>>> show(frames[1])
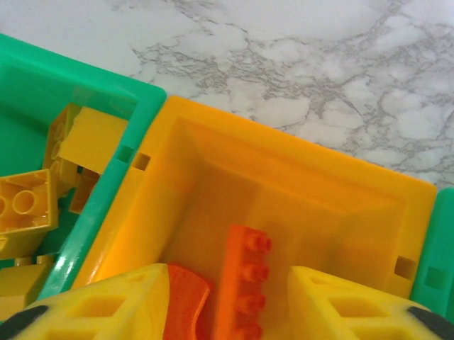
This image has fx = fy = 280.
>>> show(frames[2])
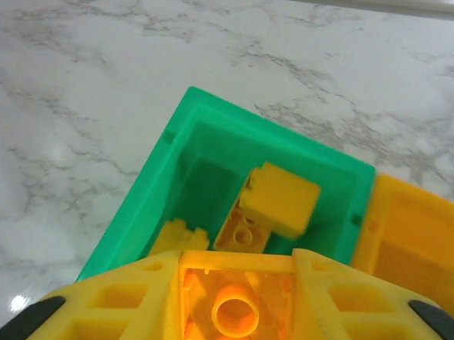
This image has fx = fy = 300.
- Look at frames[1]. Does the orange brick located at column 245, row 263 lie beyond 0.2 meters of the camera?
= no
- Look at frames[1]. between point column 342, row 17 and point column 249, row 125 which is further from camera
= point column 342, row 17
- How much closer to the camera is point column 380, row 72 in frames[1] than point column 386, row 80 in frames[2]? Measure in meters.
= 0.089
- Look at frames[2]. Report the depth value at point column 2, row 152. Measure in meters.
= 0.234
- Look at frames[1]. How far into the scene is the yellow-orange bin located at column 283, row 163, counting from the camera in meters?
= 0.129
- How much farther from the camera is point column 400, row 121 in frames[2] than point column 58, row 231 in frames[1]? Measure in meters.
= 0.080
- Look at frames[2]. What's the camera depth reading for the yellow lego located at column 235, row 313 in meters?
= 0.086
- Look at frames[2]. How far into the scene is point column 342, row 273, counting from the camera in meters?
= 0.075
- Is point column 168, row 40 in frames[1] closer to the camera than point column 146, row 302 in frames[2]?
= no
